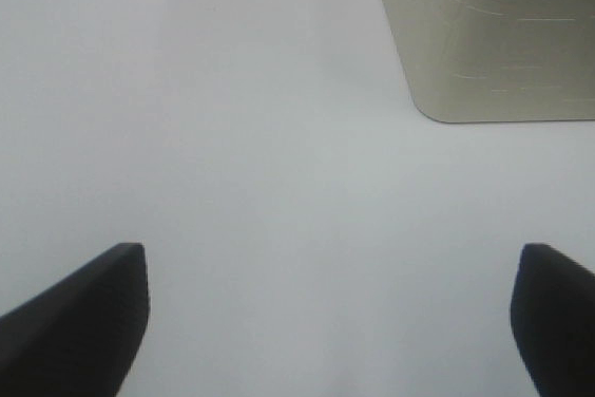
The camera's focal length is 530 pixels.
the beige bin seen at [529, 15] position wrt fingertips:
14.6 cm right / 2.4 cm up / 28.0 cm forward
